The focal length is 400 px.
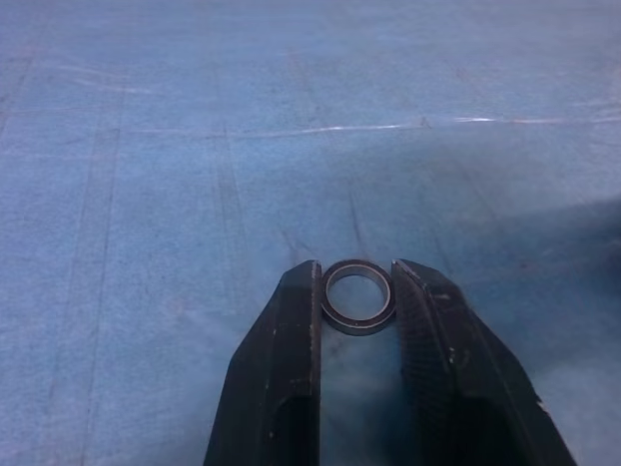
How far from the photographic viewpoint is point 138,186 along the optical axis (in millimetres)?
130

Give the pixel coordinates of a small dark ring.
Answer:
[357,295]

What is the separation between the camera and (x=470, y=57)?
19.7 cm

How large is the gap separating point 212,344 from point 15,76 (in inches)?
6.53

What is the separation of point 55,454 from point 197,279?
0.048 metres

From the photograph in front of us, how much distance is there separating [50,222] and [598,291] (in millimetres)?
161

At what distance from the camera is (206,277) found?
107 millimetres

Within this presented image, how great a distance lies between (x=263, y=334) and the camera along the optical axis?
2.82 inches

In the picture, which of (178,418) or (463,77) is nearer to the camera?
(178,418)

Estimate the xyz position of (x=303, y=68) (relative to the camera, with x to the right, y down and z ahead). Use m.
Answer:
(-0.003, -0.077, 0.184)

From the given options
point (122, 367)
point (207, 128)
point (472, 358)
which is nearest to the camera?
point (472, 358)

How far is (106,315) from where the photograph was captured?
0.100m

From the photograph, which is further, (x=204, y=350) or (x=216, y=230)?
(x=216, y=230)

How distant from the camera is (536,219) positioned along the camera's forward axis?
125 millimetres

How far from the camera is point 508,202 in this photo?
12.9cm

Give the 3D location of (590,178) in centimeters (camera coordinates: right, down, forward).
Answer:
(10.1, -2.0, 13.9)

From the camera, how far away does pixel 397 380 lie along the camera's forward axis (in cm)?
9.0

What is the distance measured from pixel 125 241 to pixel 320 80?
111mm
